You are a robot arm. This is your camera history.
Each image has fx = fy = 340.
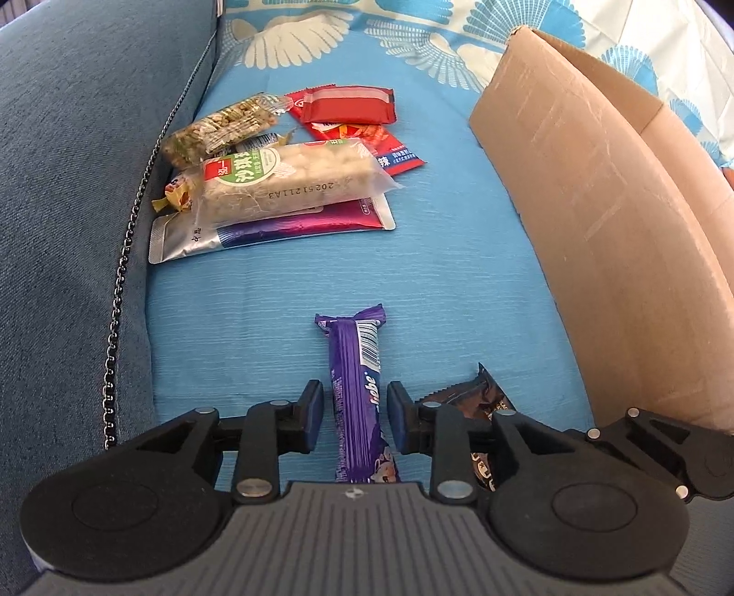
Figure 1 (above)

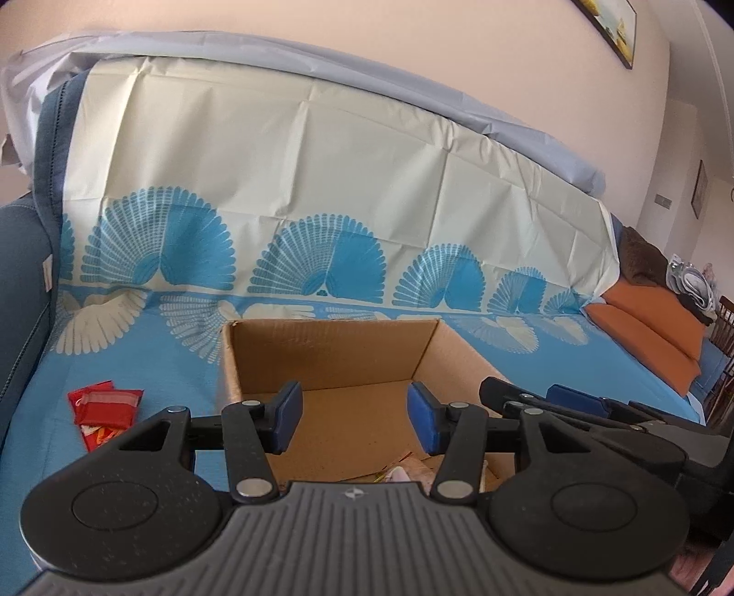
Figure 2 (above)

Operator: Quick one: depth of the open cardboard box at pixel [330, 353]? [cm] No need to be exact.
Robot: 39 centimetres.
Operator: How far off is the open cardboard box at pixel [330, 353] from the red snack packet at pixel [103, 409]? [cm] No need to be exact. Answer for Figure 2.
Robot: 27 centimetres.
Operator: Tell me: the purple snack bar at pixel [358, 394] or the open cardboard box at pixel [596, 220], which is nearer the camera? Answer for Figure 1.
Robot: The purple snack bar.
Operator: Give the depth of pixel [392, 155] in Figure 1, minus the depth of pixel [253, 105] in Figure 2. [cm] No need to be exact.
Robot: -23 centimetres.
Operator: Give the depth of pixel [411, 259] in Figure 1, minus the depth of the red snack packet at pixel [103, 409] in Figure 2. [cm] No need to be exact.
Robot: -7 centimetres.
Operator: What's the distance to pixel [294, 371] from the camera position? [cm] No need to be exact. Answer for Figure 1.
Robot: 17 centimetres.
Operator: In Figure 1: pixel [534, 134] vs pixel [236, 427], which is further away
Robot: Pixel [534, 134].
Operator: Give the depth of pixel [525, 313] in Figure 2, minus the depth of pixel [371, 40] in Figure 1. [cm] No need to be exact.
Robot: 58 centimetres.
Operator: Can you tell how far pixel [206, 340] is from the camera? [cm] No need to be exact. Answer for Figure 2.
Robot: 47 centimetres.
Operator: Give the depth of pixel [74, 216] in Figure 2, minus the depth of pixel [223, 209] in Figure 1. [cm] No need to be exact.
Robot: 20 centimetres.
